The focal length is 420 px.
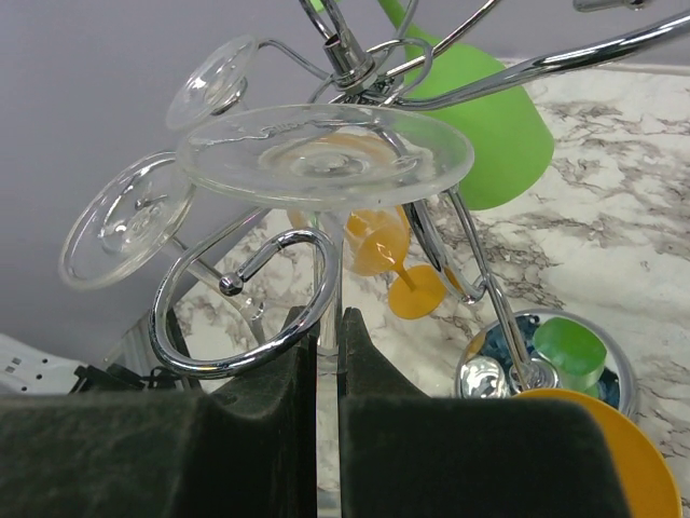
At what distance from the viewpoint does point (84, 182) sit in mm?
672

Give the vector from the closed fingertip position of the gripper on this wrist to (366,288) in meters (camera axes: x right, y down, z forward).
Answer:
(0.029, 0.015, 0.406)

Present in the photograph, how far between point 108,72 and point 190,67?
121 millimetres

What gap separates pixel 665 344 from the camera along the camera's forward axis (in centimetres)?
33.9

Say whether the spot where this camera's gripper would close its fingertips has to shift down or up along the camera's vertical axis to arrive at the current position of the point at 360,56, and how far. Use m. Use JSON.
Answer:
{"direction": "up", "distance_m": 0.095}

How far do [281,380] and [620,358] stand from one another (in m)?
0.346

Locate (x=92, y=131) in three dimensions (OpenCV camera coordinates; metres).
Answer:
(-0.397, -0.203, 0.648)

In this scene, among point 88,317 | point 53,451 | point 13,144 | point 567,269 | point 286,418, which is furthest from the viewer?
point 88,317

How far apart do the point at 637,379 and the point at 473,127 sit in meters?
0.250

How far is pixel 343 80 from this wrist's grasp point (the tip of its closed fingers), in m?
0.089

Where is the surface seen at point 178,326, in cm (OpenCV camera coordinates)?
(-29.9, 11.3, 74.1)

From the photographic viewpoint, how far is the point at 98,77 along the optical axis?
625 millimetres

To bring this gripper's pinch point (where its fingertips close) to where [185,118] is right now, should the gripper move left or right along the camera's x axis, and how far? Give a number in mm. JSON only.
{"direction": "left", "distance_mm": 80}

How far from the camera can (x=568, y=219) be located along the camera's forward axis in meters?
0.454

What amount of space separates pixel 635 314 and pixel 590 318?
35mm

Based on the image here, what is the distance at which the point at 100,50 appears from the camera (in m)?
0.612

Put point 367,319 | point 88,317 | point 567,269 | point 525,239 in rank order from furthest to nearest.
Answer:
point 88,317 > point 367,319 > point 525,239 > point 567,269

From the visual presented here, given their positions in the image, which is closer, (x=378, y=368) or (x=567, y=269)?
(x=378, y=368)

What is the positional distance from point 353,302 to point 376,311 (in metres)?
0.042

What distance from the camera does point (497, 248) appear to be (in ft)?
1.582

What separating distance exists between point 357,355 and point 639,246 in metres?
0.409

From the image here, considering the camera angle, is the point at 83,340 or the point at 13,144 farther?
the point at 83,340

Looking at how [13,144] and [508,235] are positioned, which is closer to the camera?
[508,235]

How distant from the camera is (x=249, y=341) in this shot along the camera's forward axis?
0.615 m

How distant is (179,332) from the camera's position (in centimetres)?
72.7

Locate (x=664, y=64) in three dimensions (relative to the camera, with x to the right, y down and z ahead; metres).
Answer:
(0.388, -0.242, 0.512)

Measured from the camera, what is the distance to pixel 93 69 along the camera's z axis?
0.617 m
